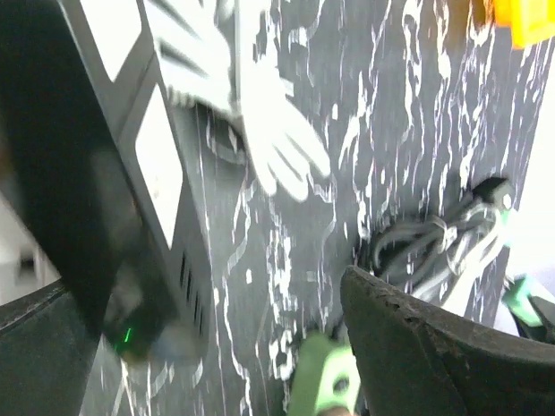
<question>From fingertips to the green socket strip, what's the distance in inches?</question>
<answer>7.5 inches</answer>
